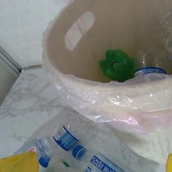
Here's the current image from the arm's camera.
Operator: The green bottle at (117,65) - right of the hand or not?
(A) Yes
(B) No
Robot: A
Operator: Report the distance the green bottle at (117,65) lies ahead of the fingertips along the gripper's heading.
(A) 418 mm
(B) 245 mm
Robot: B
